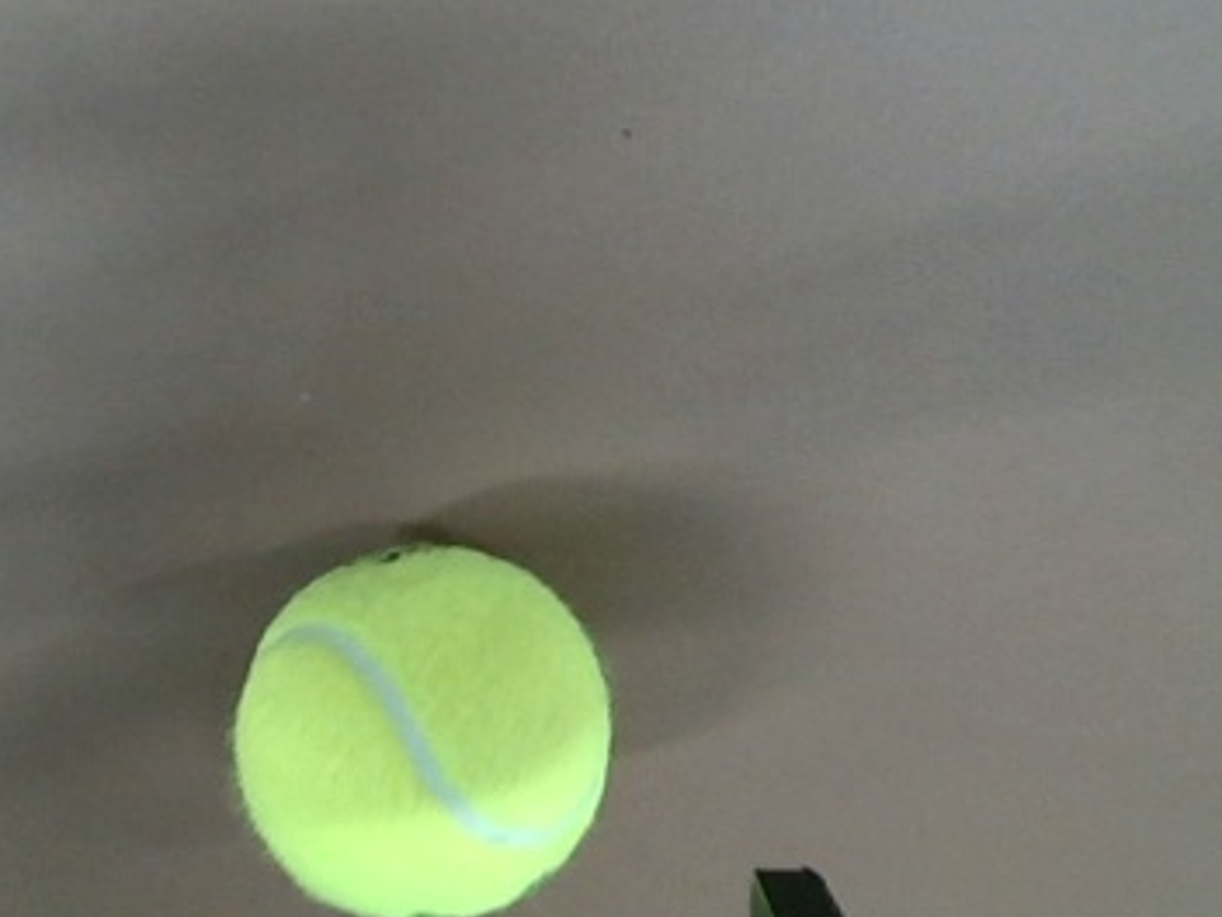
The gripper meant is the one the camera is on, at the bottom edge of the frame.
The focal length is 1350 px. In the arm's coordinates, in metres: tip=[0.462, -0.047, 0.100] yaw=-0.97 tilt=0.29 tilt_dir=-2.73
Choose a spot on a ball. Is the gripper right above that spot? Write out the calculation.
Ball: at (418, 738)
Going straight down, the gripper lands at: (402, 579)
Gap right in the image ≈ 0.003 m
Gap up in the image ≈ -0.017 m
Image right, in the arm's axes = (cos(yaw), sin(yaw)) = (cos(-0.97), sin(-0.97)) = (0.565, -0.825)
Image up, in the arm's axes = (-sin(yaw), cos(yaw)) = (0.825, 0.565)
Move = gap right * image right + gap up * image up = 0.003 * (0.565, -0.825) + (-0.017) * (0.825, 0.565) = (-0.012, -0.012) m
Goal = tip + move = (0.462, -0.047) + (-0.012, -0.012) = (0.450, -0.059) m
Distance to move = sqrt((-0.012)^2 + (-0.012)^2) = 0.017 m
Lined up (within 0.02 m)? 0.017 < 0.02, so yes
